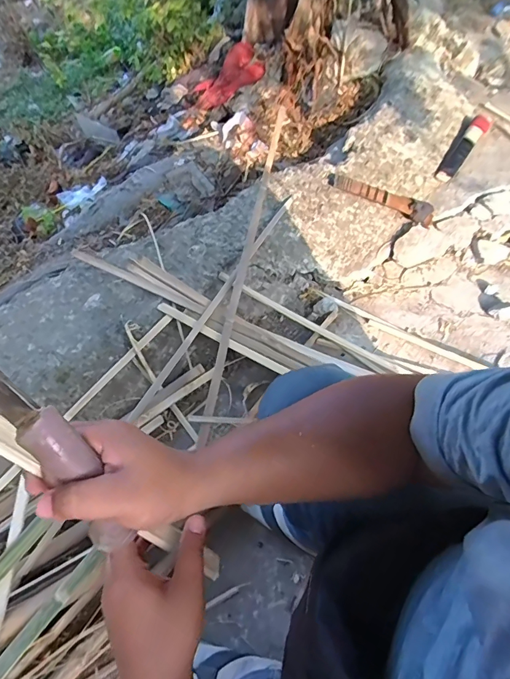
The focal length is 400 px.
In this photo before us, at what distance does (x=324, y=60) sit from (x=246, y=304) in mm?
1446

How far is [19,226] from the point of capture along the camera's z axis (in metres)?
1.719

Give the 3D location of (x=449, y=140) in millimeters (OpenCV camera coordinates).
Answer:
(734, -752, 1515)

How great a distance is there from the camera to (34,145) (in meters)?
2.228

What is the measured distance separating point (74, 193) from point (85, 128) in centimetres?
83.5

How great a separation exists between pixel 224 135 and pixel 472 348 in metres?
1.272

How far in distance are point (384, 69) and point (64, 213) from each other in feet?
5.162

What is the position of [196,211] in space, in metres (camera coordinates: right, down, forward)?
(-0.209, -0.455, 1.427)

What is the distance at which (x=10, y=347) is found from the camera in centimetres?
91.0

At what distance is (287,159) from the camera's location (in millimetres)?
1565

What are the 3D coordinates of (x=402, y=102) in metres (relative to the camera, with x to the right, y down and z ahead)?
(0.572, -0.919, 1.554)

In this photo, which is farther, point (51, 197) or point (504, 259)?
point (51, 197)

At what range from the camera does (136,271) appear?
1012 millimetres

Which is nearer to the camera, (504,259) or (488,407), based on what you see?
(488,407)

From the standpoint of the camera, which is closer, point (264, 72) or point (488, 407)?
point (488, 407)

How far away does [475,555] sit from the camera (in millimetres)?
292

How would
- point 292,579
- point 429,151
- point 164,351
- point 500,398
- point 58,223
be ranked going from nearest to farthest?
point 500,398 → point 292,579 → point 164,351 → point 429,151 → point 58,223

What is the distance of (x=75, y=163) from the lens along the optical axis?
2.267 metres

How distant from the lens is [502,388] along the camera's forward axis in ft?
1.006

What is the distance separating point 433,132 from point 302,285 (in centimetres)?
88.3

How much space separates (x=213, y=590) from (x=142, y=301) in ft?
2.119

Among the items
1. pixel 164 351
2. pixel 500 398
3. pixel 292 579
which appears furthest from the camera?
pixel 164 351

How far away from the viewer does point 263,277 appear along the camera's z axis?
3.623 feet
